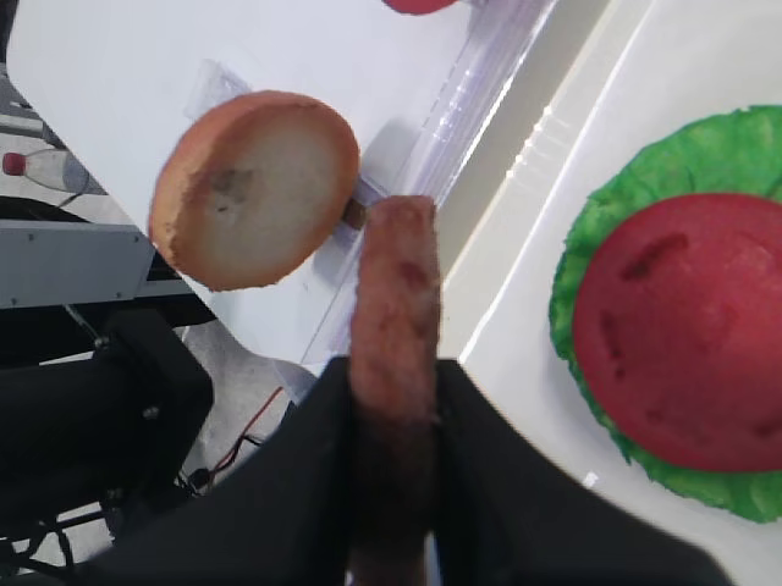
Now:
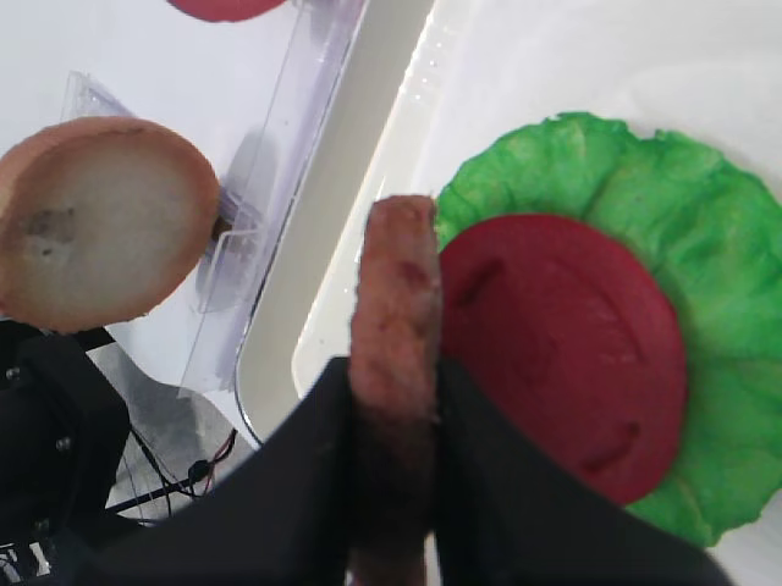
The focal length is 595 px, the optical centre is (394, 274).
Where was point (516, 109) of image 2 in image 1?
[682, 107]
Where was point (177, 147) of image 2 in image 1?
[337, 126]
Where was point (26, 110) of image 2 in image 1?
[141, 94]
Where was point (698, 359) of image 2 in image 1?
out of view
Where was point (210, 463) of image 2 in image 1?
[211, 472]
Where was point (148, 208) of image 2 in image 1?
[303, 180]
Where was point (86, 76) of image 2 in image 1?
[218, 64]
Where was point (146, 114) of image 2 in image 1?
hidden
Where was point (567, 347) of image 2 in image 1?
[748, 315]
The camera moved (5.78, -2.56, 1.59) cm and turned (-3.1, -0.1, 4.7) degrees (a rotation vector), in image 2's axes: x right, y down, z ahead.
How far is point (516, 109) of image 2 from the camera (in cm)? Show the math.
Match in image 1: (682, 107)
Lens distortion: small
Corrected for the turn = (682, 107) rotated by (3.1, 0.1, -4.7) degrees = (672, 48)
Parallax in x = 672 - 516 = 156 px
Pixels from centre = 672 - 394 = 278 px
Depth = (focal length * move right - pixels from centre * move ahead) / parallax = (595 * 5.78 - 278 * 1.59) / 156 = (3439.1 - 442.02) / 156 = 2997.08 / 156 = 19.2 cm
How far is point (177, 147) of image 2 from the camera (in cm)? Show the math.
Match in image 1: (337, 126)
Lens distortion: small
Corrected for the turn = (337, 126) rotated by (3.1, 0.1, -4.7) degrees = (324, 97)
Parallax in x = 324 - 177 = 147 px
Pixels from centre = 324 - 394 = -70 px
Depth = (focal length * move right - pixels from centre * move ahead) / parallax = (595 * 5.78 - (-70) * 1.59) / 147 = (3439.1 - (-111.3)) / 147 = 3550.4 / 147 = 24.2 cm
